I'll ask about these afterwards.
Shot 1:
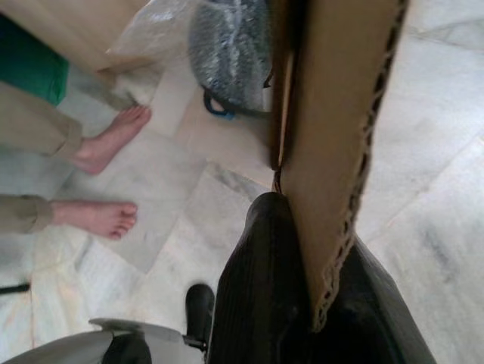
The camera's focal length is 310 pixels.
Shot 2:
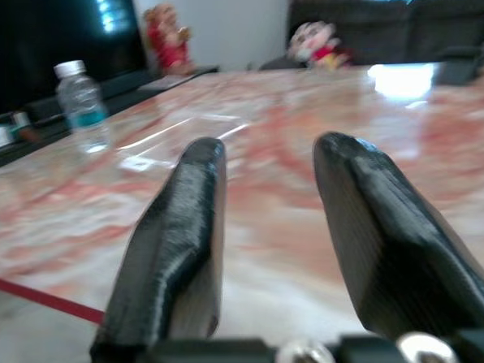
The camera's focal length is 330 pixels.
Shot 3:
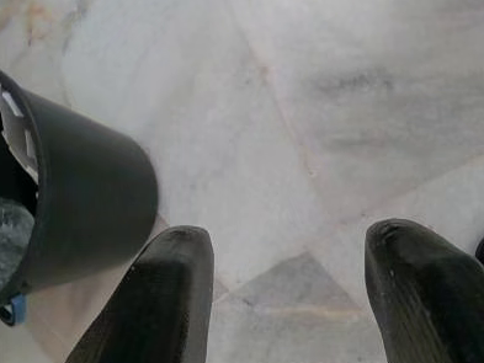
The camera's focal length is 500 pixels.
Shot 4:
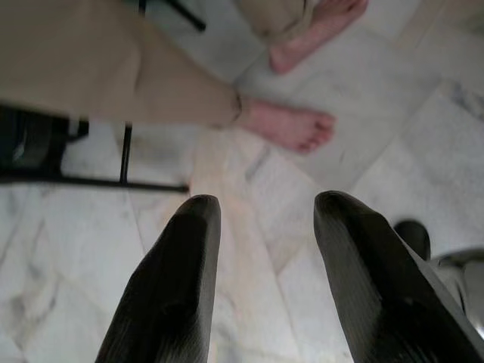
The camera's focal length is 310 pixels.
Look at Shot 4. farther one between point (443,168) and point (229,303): point (229,303)
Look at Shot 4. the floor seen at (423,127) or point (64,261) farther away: point (64,261)
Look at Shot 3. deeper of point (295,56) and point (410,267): point (295,56)
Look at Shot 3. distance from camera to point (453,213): 0.610 m
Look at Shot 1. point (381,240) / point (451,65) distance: 0.398 m
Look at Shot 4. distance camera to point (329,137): 0.650 m
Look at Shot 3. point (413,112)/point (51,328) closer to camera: point (413,112)
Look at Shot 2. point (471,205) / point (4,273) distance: 0.434 m
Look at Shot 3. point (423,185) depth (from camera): 0.625 m
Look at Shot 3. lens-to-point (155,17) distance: 0.781 m
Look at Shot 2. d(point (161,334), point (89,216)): 0.358 m
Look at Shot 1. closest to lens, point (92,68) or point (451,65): point (451,65)
